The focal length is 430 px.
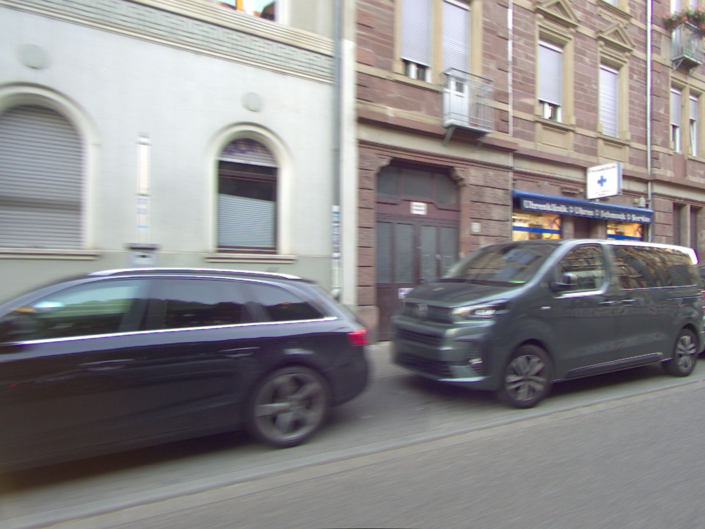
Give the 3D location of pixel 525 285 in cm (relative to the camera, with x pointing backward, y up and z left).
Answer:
(-470, -23, -192)

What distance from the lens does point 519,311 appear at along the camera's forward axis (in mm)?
4564

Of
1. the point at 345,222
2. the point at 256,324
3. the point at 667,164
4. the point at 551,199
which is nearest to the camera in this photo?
the point at 256,324

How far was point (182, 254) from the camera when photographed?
6810 mm

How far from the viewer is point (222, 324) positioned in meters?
3.39

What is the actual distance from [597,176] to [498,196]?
10.9 ft

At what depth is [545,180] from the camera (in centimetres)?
1058

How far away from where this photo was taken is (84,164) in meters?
6.32

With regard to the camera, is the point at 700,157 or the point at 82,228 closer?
the point at 82,228

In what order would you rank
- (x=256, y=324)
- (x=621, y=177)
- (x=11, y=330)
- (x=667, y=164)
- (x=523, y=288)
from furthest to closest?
(x=667, y=164) → (x=621, y=177) → (x=523, y=288) → (x=256, y=324) → (x=11, y=330)

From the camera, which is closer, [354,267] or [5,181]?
[5,181]

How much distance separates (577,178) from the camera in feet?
36.6

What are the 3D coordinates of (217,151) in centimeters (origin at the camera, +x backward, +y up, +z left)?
(-737, 181, 225)

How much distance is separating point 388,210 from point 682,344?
5.26 meters

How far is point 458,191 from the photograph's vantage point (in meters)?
9.44

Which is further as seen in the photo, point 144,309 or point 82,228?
point 82,228

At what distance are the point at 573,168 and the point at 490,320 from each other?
867cm

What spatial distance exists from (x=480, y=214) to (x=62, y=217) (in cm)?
755

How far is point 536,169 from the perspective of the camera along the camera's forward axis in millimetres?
10557

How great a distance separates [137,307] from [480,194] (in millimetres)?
7850

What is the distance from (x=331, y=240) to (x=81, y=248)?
12.5 ft

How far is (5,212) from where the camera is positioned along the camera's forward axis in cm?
609

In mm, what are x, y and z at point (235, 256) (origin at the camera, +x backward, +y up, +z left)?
(-7162, 124, 1890)
